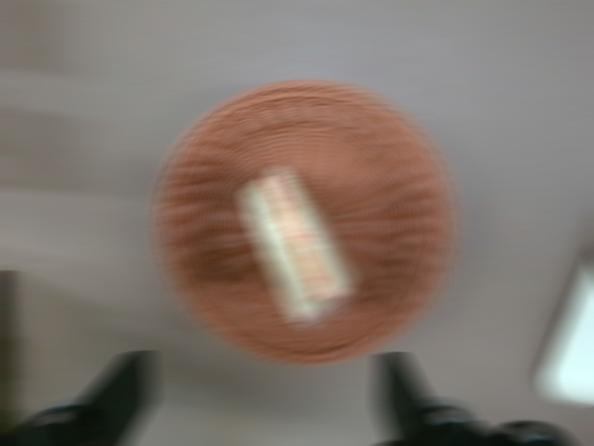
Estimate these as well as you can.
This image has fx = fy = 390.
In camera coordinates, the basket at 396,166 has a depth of 40.2 cm.
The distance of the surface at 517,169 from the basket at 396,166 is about 13.6 cm.
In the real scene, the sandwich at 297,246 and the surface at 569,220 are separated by 31.2 cm, point to point.
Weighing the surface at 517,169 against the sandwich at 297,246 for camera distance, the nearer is the sandwich at 297,246.
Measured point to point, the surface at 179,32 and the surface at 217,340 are 35.2 cm apart.
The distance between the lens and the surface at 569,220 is 43.2 cm.
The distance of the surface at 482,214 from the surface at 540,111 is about 11.9 cm.
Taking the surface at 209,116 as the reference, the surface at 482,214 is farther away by 7.0 cm.
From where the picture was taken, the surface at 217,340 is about 48.9 cm away.
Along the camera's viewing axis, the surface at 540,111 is 40.5 cm out.
